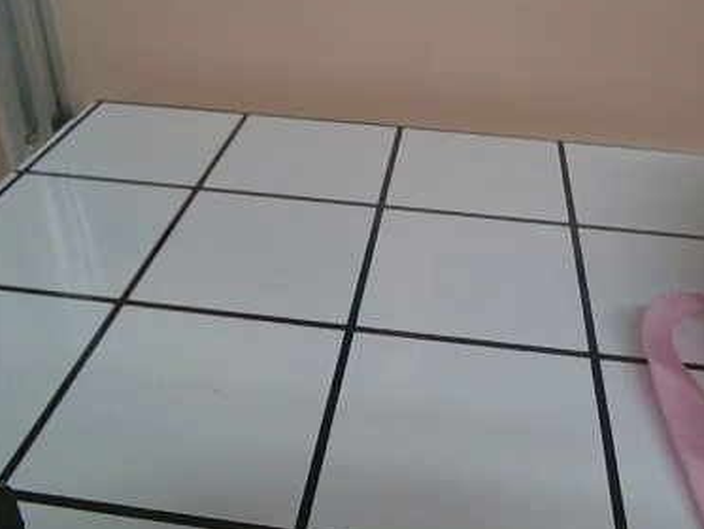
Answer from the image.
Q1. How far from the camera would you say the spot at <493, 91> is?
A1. 47.0 cm

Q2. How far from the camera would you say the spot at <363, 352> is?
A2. 29.8 cm

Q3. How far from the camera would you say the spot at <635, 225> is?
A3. 37.9 cm

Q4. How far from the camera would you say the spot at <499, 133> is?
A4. 48.3 cm

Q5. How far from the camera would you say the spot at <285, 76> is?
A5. 48.4 cm

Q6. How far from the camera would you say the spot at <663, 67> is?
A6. 44.6 cm

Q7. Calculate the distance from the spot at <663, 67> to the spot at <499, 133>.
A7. 10.7 cm

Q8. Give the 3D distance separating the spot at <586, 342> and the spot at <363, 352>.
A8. 9.2 cm

